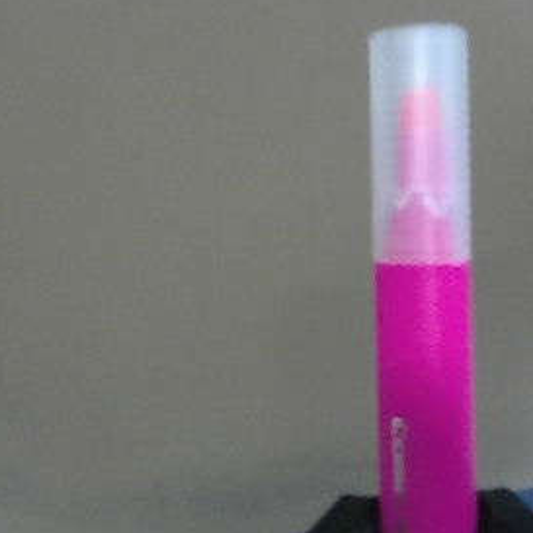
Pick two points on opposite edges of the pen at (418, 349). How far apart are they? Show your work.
Actual span ~ 1.4 cm
Edge pixels: (377, 350), (471, 349)
Span in pixels = sqrt((471 - 377)**2 + (350 - 349)**2) = 94 px
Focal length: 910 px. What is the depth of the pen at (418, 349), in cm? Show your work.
Depth = focal length * actual span / span in pixels = 910 * 1.4 / 94 = 13.6 cm
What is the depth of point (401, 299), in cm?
13.4
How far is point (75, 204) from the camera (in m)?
0.302
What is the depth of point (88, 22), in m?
0.296
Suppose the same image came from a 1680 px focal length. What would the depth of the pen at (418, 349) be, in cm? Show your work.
Depth = focal length * actual span / span in pixels = 1680 * 1.4 / 94 = 25.0 cm
